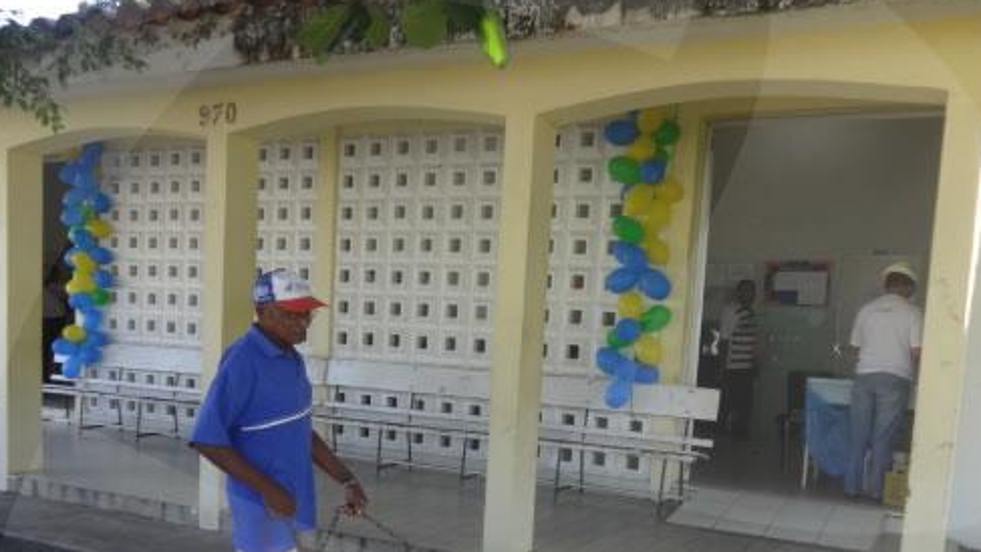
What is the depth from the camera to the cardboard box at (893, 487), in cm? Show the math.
Edges: (897, 470), (893, 508)
Real size across the view ≈ 25.8 cm
Size in the image = √((897 − 893)² + (508 − 470)²) = 38 px
Focal length ≈ 960 px
Depth = focal length × real size / size in the image = 960 × 25.8 / 38 = 651.8 cm
